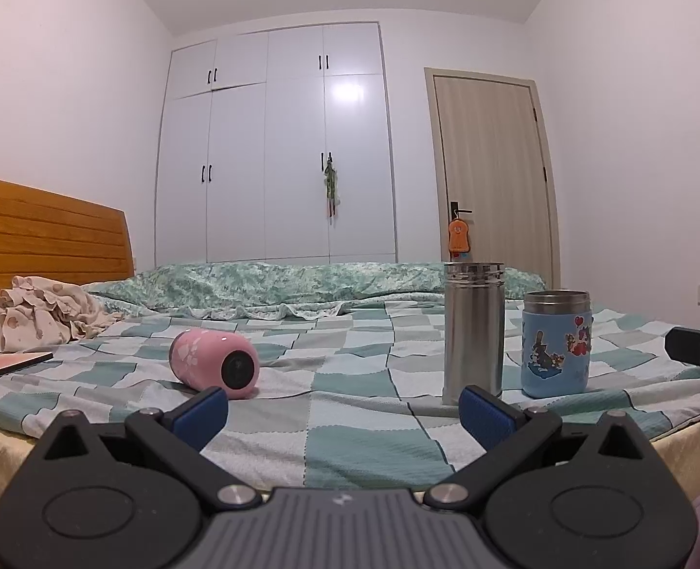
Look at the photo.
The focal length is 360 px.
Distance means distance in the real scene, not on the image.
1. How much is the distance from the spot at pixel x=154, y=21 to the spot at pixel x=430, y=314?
9.9 feet.
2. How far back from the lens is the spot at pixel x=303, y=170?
7.9 feet.
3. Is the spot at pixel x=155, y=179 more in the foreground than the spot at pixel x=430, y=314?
No.
